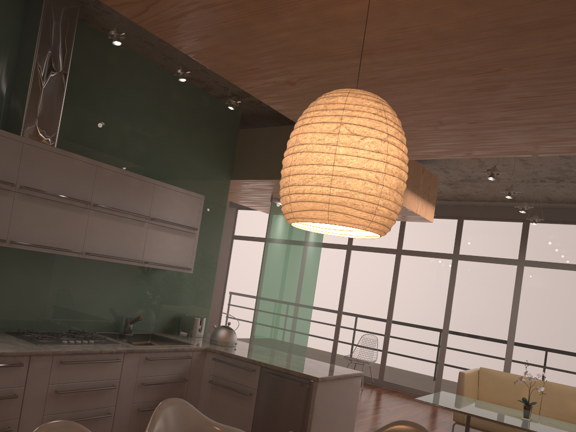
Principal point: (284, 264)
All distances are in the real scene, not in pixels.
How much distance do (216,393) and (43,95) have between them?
106 inches

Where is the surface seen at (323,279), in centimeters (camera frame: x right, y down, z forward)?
(78, 30, 983)

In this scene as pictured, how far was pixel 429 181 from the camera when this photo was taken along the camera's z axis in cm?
611

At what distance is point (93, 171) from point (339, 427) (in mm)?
2829

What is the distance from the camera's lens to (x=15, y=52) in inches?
142

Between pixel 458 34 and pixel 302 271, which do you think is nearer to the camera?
pixel 458 34

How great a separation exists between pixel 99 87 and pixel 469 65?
302cm

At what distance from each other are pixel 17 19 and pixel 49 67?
0.46m

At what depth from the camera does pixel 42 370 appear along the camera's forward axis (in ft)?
10.7

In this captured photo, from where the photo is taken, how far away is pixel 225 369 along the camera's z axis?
4.32 m

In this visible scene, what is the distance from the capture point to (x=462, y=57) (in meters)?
2.44

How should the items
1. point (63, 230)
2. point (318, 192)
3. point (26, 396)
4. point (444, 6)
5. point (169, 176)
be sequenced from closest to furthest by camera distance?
point (318, 192) → point (444, 6) → point (26, 396) → point (63, 230) → point (169, 176)

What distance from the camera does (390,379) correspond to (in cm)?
879

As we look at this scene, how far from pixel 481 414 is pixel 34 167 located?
15.0ft

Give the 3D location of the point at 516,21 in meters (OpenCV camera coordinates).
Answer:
(0.97, -1.01, 2.08)

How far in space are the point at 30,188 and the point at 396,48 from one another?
8.22ft

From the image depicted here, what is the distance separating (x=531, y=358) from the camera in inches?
297

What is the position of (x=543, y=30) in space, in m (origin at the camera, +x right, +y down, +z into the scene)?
(1.10, -0.99, 2.11)

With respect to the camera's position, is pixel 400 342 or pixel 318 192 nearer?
pixel 318 192

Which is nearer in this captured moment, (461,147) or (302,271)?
(461,147)

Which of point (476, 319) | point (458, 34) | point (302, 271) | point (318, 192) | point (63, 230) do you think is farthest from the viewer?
point (476, 319)

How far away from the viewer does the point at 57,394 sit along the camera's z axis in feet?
11.0

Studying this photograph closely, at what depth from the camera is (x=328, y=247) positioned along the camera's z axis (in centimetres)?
985
